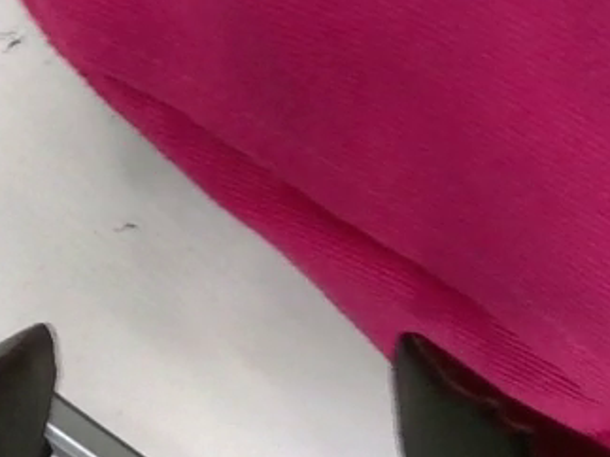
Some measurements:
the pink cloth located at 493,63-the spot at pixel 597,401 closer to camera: the pink cloth located at 493,63
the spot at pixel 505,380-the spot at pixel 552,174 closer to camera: the spot at pixel 552,174
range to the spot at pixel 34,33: 0.14 m
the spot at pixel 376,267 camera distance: 0.15 m
